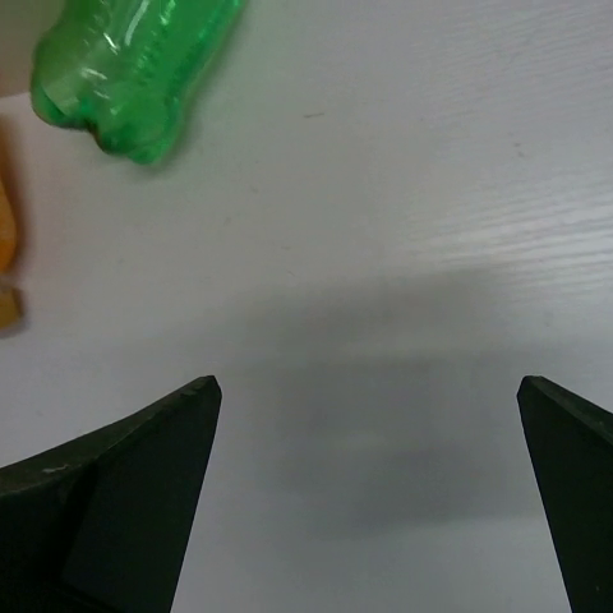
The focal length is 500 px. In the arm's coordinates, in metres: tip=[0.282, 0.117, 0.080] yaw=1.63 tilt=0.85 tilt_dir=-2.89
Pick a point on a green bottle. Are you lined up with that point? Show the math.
Green bottle: at (119, 64)
Going straight down, the gripper lands at: (409, 356)
Gap right in the picture: about -0.116 m
Gap up in the picture: about 0.127 m
Picture right, in the arm's axes = (cos(yaw), sin(yaw)) = (cos(1.63), sin(1.63)) = (-0.059, 0.998)
Picture up, in the arm's axes = (-sin(yaw), cos(yaw)) = (-0.998, -0.059)
Move = gap right * picture right + gap up * picture up = -0.116 * (-0.059, 0.998) + 0.127 * (-0.998, -0.059) = (-0.120, -0.123) m
Goal = tip + move = (0.282, 0.117) + (-0.120, -0.123) = (0.162, -0.006) m
Distance to move = sqrt((-0.120)^2 + (-0.123)^2) = 0.172 m
Lined up (within 0.02 m)? 0.172 >= 0.02, so no
